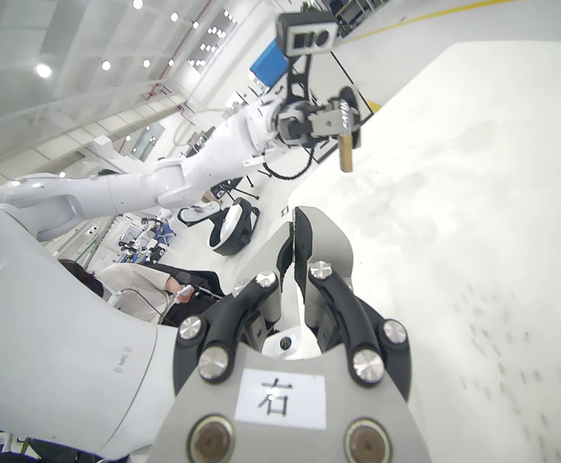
Is the spot at pixel x=415, y=321 further back in the scene than the spot at pixel x=406, y=46? nope
Next, the distance between the spot at pixel x=128, y=12 and the spot at pixel x=415, y=321. 209.2 inches
Of the spot at pixel x=418, y=422 and the spot at pixel x=142, y=35, which has the smaller depth? the spot at pixel x=418, y=422
How far away does the spot at pixel x=256, y=126 sit from the point where this was shot? 13.9 inches
If I drew a straight line from the spot at pixel x=481, y=229 to the spot at pixel x=406, y=46, how long would it be? 140.6 inches
